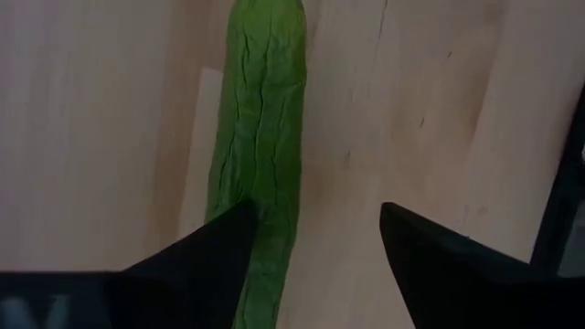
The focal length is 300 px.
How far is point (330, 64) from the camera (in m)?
0.14
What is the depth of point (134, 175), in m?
0.13
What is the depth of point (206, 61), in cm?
12.6
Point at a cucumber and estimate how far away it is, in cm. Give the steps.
Position in the image: (254, 173)
Edge pixels: (213, 160), (301, 167)
Span in pixels = sqrt((301 - 213)^2 + (167 - 160)^2) = 88 px
Actual span: about 3.2 cm
Depth = focal length * actual span / span in pixels = 300 * 3.2 / 88 = 10.9 cm
